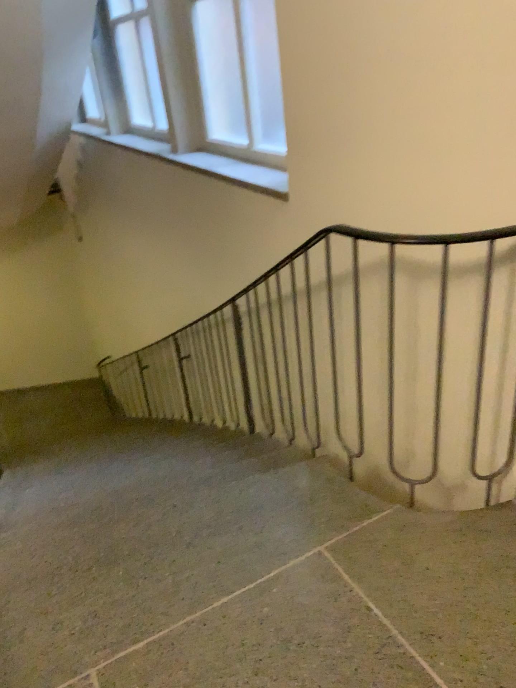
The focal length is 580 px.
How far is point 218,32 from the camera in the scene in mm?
3250

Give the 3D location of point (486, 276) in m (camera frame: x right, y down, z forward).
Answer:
(0.64, -0.17, 1.61)

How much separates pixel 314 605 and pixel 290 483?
1.72 ft

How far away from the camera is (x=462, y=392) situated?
1961 mm

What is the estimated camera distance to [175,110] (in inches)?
154

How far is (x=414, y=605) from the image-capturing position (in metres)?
1.56

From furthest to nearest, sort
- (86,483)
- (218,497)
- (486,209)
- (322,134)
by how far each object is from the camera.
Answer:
(86,483) > (322,134) > (218,497) > (486,209)

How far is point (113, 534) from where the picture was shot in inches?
74.7

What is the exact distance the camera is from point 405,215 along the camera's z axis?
196 cm

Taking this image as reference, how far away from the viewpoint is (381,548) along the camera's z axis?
1.74 meters

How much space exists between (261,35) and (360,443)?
1742mm

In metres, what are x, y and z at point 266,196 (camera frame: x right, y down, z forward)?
(0.05, -0.71, 2.90)

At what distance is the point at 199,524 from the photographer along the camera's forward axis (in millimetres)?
1902

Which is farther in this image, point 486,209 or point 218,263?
point 218,263

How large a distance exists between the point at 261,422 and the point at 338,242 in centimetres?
163

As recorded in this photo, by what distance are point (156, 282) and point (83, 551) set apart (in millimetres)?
3118

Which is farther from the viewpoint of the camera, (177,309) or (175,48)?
(177,309)

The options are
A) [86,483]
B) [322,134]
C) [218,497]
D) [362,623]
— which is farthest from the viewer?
[86,483]

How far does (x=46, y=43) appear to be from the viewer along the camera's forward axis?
12.0ft

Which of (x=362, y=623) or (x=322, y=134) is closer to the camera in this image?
(x=362, y=623)

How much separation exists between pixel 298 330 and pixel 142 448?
1.57 metres

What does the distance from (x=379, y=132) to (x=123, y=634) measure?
5.74 ft

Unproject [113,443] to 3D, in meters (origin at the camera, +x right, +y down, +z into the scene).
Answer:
(-1.13, 0.84, 4.52)
